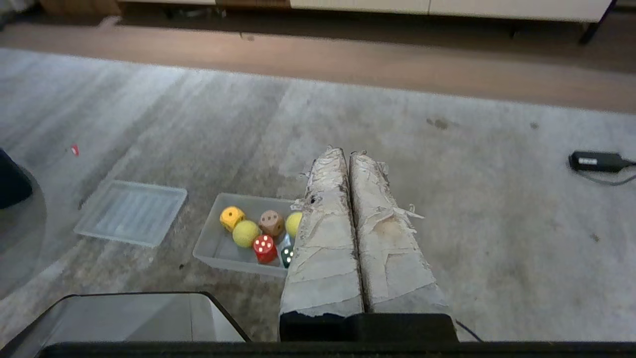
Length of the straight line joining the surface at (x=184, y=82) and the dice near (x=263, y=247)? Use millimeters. approximately 897 mm
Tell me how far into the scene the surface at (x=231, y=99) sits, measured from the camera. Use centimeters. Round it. approximately 121 cm
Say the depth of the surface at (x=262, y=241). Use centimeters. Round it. approximately 76 cm
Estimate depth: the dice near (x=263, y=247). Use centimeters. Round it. approximately 75 cm
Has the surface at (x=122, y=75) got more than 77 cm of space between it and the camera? yep
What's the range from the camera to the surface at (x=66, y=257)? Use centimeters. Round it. approximately 84 cm
